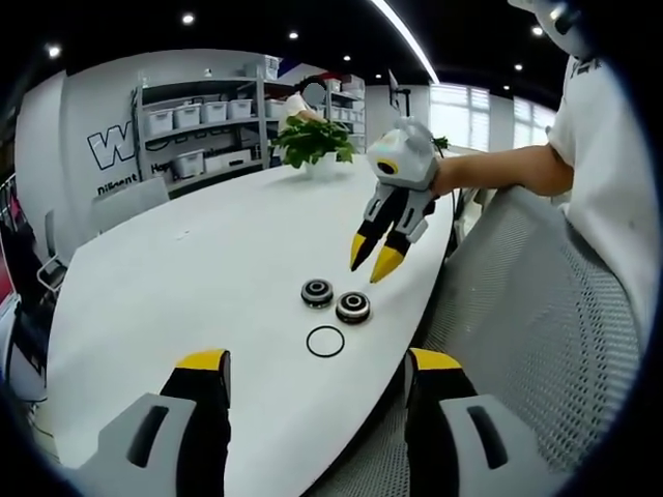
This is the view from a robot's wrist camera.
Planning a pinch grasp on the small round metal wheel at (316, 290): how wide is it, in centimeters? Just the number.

4.0

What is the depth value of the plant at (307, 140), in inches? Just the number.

33.1

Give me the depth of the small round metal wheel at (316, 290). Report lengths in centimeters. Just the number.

28.1

